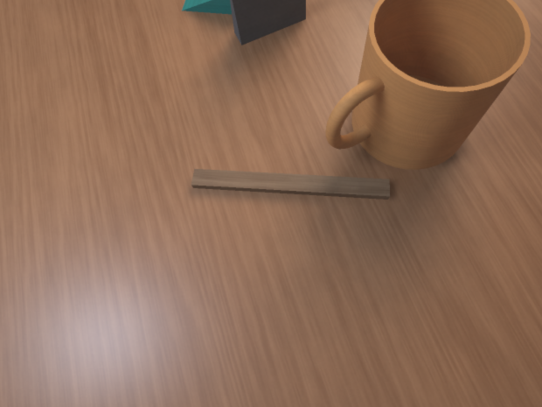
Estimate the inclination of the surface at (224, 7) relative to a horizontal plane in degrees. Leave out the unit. 90
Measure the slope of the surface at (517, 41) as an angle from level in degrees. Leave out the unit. 90
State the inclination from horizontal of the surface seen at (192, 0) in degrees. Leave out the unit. 23
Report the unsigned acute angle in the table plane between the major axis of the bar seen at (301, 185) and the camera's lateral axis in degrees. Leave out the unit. 6
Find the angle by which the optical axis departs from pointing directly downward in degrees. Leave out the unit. 23
